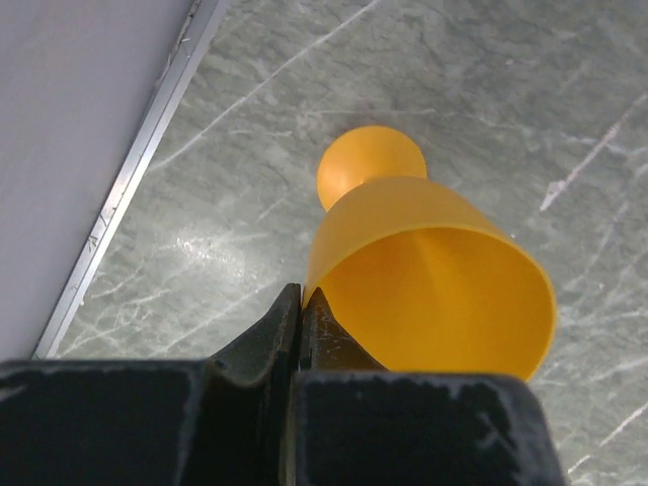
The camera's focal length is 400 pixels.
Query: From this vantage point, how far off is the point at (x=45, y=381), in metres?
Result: The depth is 0.033 m.
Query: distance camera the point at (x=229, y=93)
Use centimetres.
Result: 28.5 cm from the camera.
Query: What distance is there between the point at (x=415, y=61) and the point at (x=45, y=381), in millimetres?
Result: Just about 295 mm.
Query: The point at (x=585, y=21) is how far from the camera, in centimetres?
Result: The camera is 26.8 cm from the point at (x=585, y=21).
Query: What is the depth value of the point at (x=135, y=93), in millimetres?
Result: The camera is 271 mm from the point at (x=135, y=93).
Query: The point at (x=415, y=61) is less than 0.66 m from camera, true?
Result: yes
